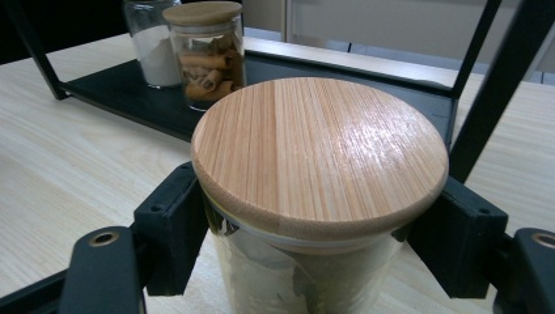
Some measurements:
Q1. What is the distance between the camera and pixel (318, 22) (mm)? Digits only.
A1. 1657

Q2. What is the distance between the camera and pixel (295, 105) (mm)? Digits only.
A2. 91

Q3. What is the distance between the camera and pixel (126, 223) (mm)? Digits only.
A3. 180

